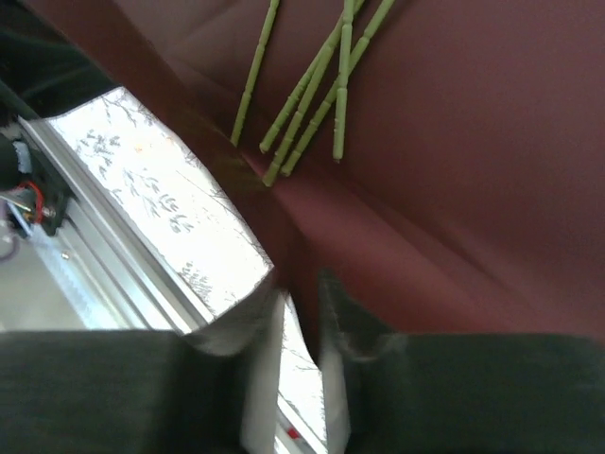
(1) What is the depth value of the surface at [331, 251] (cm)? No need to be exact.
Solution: about 22 cm
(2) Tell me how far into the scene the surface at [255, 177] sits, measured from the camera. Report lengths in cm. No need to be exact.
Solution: about 24 cm
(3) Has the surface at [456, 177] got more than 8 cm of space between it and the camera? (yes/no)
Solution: yes
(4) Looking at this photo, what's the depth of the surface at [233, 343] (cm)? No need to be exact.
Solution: about 7 cm
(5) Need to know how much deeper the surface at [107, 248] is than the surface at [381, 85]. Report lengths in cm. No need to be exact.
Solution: about 17 cm
